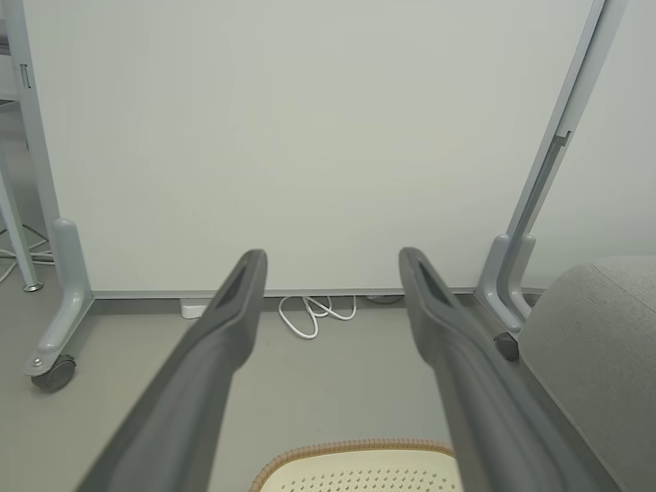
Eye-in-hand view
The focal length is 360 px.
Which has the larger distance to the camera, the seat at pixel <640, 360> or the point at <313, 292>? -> The point at <313, 292>.
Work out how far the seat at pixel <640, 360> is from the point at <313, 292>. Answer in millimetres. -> Approximately 608 millimetres.
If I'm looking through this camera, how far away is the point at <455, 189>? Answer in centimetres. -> Approximately 77.0 centimetres.
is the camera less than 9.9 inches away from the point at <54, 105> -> No.
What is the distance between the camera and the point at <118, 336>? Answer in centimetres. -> Approximately 75.9 centimetres.
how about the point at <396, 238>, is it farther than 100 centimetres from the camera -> No.
